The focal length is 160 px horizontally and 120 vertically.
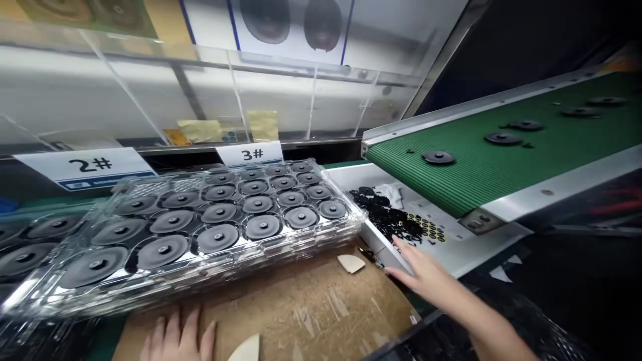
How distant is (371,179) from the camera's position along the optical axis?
691mm

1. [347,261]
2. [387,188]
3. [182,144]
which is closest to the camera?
[347,261]

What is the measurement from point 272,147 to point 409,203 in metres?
0.584

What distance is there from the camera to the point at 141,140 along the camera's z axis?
43.4 centimetres

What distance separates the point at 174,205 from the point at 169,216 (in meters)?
0.037

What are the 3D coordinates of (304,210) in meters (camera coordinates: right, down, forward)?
(-0.029, 0.087, 0.335)

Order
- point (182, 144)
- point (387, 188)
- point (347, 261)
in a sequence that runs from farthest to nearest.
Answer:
point (387, 188) → point (182, 144) → point (347, 261)

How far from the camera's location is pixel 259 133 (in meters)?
0.526

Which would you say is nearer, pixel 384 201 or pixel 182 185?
pixel 182 185

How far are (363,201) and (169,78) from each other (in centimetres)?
67.3

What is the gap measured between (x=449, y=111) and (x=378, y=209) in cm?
50.3

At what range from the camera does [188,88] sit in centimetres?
38.1

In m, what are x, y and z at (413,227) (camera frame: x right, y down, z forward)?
(0.301, 0.201, 0.493)

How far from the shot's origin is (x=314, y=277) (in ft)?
1.163

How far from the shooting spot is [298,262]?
0.376m

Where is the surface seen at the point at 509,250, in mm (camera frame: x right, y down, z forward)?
(563, 275, 456)

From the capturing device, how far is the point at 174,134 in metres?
0.451

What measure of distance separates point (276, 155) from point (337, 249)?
47.4 cm

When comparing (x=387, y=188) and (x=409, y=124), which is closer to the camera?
(x=409, y=124)

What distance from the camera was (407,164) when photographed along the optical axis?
38.1 centimetres

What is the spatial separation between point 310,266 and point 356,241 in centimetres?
14.4

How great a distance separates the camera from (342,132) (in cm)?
65.5
